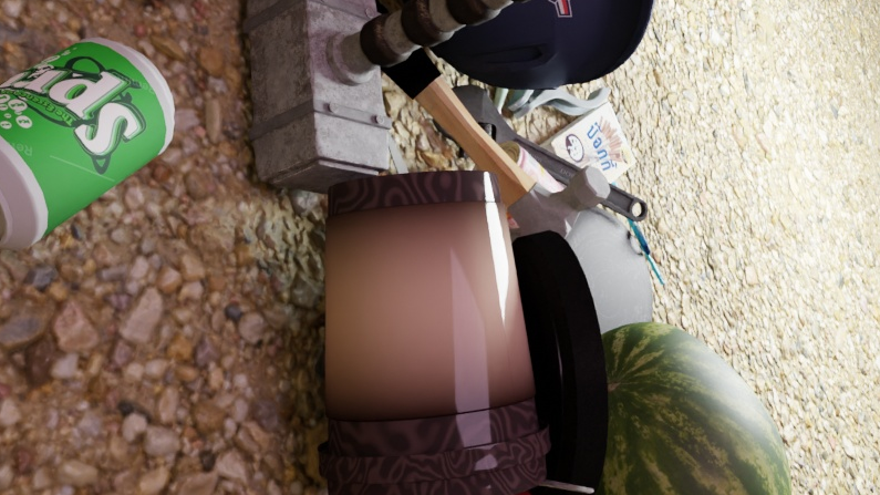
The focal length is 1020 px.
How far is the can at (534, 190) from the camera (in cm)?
97.7
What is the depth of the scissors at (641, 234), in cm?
115.7
